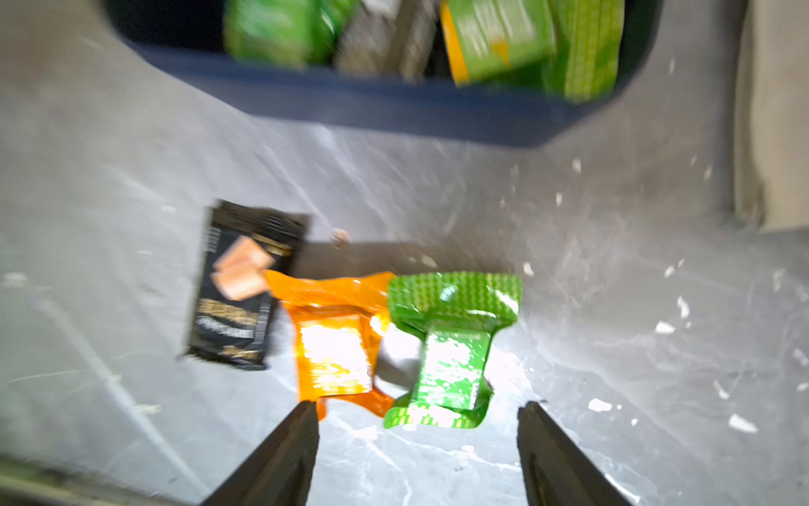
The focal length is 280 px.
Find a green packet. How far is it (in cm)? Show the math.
Location: (453, 310)
Opposite edges: (451, 426), (455, 272)
Size in the image = sqrt((455 - 451)^2 + (426 - 272)^2) = 154 px
Actual size ≈ 7.8 cm
Distance = focal length * actual size / size in the image = 280 * 7.8 / 154 = 14.2 cm
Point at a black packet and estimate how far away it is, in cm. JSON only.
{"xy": [229, 336], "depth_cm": 15.4}
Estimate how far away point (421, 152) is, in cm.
15.1
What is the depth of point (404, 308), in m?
0.147
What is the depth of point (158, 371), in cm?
17.9
